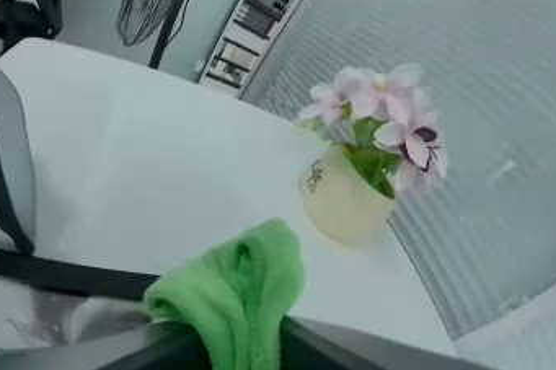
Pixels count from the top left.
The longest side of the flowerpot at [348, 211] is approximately 10.9 cm.
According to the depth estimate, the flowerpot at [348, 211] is 25.5 cm from the camera.
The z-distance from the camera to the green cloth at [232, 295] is 9.8 cm.
